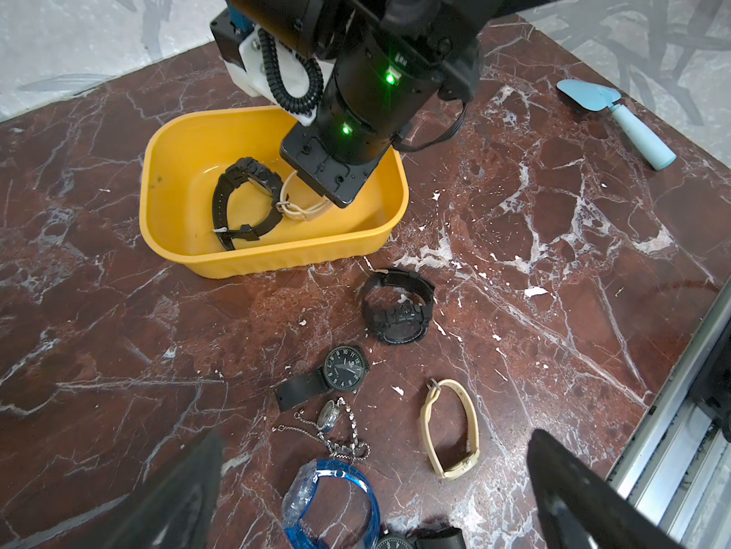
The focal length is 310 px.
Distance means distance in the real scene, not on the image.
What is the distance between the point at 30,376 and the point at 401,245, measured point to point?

distance from the point at 30,376 to the point at 401,245 is roughly 36.4 centimeters

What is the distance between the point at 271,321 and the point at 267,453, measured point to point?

distance from the point at 271,321 to the point at 267,453 is roughly 11.0 centimeters

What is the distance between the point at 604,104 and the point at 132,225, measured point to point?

distance from the point at 604,104 to the point at 132,225 is roughly 64.6 centimeters

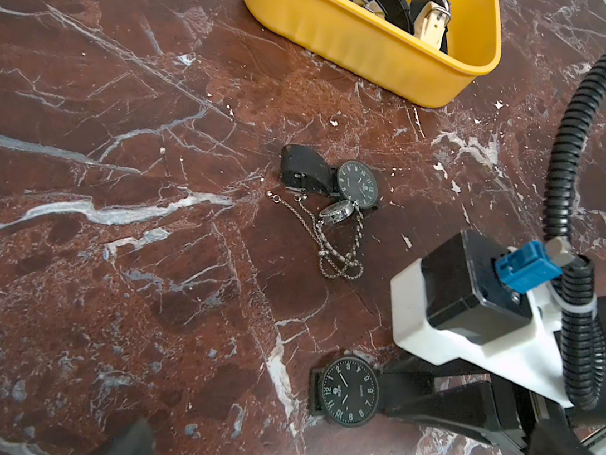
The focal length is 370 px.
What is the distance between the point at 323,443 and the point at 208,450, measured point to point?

distance from the point at 323,443 to the point at 208,450 is roughly 6.6 centimeters

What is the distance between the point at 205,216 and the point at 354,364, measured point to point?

distance from the point at 205,216 to the point at 354,364 is roughly 13.4 centimeters

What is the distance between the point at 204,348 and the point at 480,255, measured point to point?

distance from the point at 204,348 to the point at 480,255 is roughly 16.6 centimeters

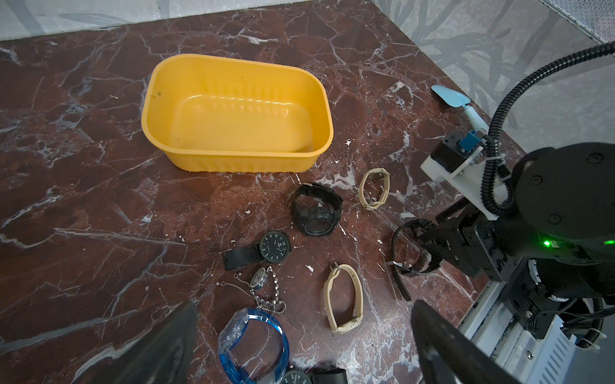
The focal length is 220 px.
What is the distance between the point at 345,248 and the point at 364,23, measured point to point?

distance from the point at 345,248 to the point at 364,23 is roughly 59.4 centimeters

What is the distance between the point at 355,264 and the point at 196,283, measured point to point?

distance from the point at 355,264 to the point at 196,283 is roughly 20.9 centimeters

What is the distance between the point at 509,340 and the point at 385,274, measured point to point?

distance from the point at 509,340 to the point at 385,274 is roughly 19.9 centimeters

